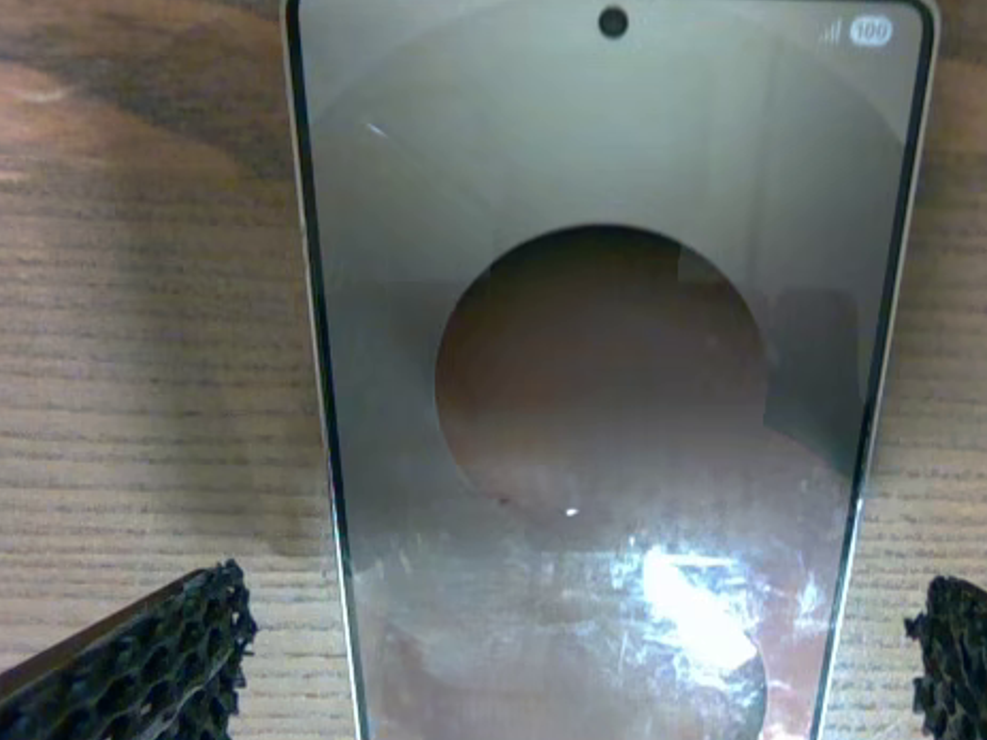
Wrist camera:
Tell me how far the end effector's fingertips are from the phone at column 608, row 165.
2.4 in
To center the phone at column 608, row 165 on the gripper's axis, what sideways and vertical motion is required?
0.1 in to the right / 2.3 in up
